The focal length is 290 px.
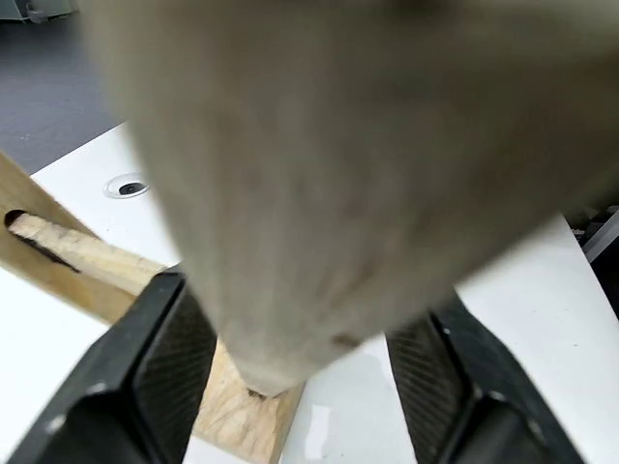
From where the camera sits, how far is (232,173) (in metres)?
0.041

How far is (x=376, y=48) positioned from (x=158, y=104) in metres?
0.029

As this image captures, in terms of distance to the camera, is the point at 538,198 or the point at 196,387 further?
the point at 196,387

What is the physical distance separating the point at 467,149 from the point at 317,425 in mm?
216

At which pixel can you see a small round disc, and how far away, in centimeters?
(128, 186), 39.5 centimeters

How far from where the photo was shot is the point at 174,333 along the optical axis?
6.4cm

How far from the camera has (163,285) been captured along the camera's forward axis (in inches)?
2.76

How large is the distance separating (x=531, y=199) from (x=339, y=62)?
3.1 cm

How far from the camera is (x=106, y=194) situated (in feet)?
1.237

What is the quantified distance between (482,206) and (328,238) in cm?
2.2

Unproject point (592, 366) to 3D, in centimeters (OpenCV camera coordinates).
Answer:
(24.2, 10.2, 24.8)

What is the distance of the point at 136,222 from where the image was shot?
34.4cm

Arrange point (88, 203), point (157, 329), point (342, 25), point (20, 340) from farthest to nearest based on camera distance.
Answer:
point (88, 203)
point (20, 340)
point (157, 329)
point (342, 25)

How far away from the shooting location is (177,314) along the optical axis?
65mm

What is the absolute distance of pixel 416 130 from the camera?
3.5cm

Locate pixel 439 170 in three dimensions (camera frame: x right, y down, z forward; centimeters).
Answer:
(1.6, -1.0, 3.7)

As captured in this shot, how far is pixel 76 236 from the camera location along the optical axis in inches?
5.18

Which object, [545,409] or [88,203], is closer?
[545,409]
